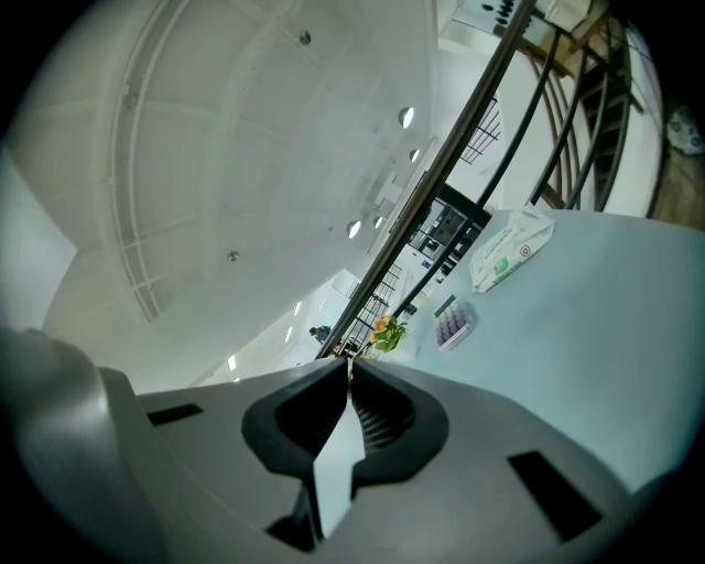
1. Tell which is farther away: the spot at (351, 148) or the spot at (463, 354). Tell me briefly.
Farther: the spot at (351, 148)
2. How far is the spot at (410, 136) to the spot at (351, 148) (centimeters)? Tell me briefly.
roughly 245cm
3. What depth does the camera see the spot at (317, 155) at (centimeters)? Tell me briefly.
The camera is 300cm from the spot at (317, 155).
